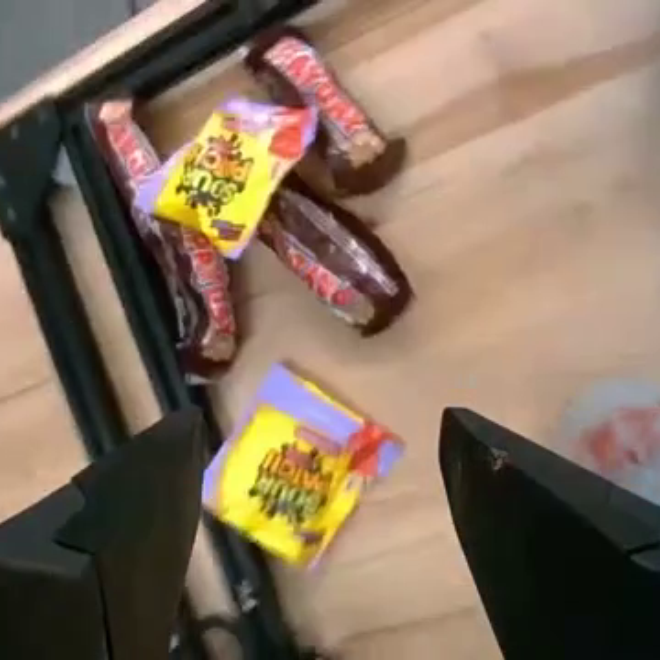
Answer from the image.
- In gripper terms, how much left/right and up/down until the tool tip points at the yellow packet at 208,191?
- Left: 4.2 centimeters, up: 2.4 centimeters
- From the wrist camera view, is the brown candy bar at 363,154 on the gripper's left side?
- No
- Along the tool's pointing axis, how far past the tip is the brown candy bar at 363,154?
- 18.5 centimeters
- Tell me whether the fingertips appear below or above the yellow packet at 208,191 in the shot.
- Below
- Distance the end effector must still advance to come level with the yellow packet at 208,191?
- 18.6 centimeters
